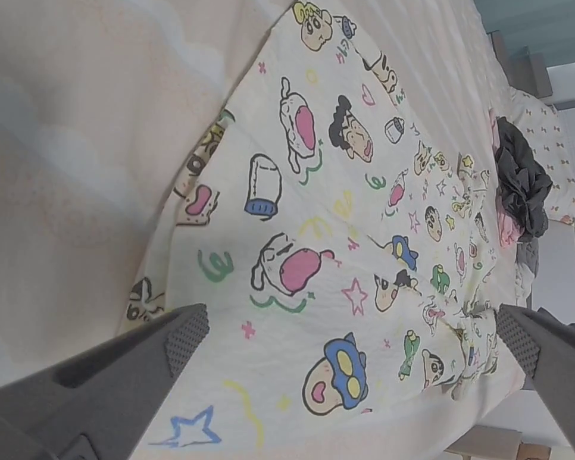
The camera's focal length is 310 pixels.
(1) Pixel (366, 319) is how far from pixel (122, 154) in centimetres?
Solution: About 17.4 centimeters
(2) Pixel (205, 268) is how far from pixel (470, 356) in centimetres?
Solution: About 38.9 centimeters
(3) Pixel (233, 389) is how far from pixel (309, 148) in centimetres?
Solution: About 14.6 centimeters
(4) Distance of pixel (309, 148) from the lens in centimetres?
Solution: About 20.1 centimeters
